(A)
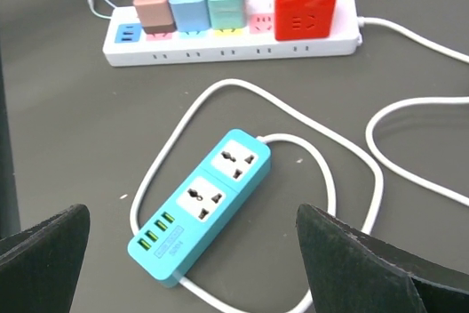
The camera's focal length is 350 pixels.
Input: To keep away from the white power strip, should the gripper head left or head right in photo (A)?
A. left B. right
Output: B.
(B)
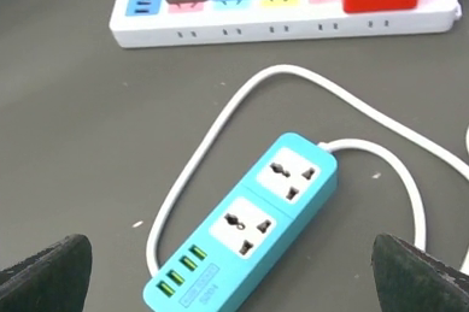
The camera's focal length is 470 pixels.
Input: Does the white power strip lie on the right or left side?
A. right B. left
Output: B.
